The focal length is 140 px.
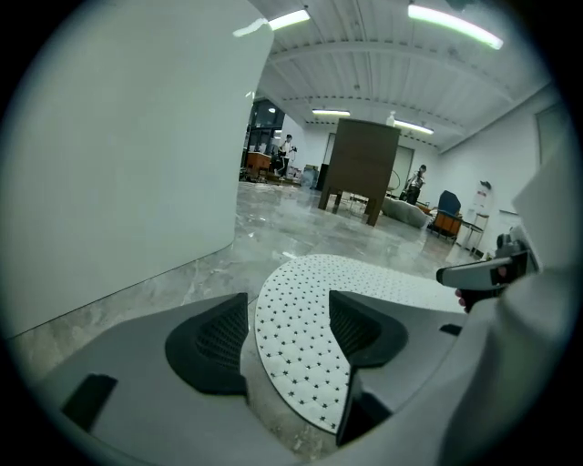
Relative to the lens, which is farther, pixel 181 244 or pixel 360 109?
pixel 360 109

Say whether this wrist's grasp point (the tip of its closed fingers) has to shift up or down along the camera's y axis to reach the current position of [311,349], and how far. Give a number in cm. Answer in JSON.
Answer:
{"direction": "down", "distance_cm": 9.5}

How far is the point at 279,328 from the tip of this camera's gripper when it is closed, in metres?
0.098

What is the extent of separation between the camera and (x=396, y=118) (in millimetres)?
2737

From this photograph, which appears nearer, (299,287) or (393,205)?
(299,287)

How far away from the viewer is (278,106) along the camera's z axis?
364.5cm

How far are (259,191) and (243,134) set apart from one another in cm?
108.6

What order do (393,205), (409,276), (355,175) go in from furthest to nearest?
(393,205), (355,175), (409,276)

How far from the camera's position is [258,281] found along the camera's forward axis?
0.773 feet

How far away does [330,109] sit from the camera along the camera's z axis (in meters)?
3.513

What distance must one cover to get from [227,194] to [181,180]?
0.110 m

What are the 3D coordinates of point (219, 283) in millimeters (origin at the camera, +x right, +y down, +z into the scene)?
(-117, 94, 208)

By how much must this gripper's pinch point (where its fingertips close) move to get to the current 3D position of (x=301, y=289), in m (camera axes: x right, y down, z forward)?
(0.015, 0.057, 0.123)

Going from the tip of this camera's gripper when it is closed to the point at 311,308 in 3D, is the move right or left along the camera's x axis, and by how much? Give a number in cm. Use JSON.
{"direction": "right", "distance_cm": 2.8}

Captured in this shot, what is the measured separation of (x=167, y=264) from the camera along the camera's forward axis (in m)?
0.188

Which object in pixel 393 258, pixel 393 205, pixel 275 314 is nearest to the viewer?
pixel 275 314

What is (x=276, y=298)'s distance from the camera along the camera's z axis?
0.667 ft

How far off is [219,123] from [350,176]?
3.129 ft

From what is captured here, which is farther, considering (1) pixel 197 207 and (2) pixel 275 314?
(1) pixel 197 207

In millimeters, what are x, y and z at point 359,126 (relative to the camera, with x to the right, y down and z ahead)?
(517, -750, 812)

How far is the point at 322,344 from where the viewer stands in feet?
0.465

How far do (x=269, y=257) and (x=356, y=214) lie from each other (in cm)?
127.0

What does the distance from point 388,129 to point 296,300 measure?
1184 mm

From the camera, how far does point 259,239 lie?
389 millimetres

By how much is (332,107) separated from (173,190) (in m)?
5.135

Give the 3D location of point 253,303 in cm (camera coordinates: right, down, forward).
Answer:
(-5.4, 11.4, 18.9)

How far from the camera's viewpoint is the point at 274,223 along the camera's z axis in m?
0.552
